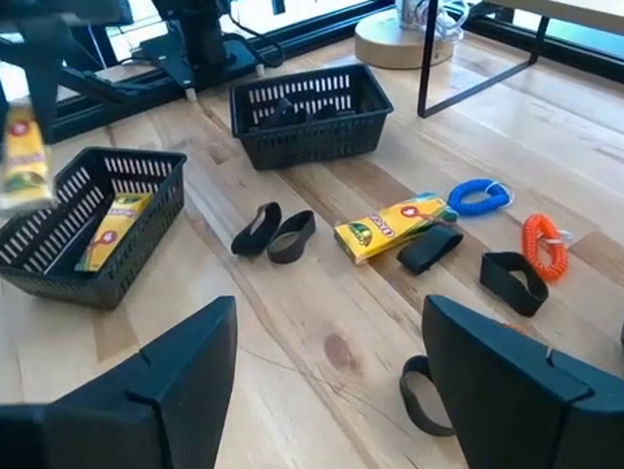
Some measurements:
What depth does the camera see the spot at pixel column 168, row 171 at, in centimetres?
roughly 39.7 centimetres

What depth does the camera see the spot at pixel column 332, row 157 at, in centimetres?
roughly 45.5 centimetres

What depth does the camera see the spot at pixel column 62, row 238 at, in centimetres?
roughly 38.3 centimetres

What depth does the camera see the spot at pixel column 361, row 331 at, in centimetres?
roughly 31.0 centimetres

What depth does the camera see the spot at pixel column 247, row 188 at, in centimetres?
roughly 43.8 centimetres

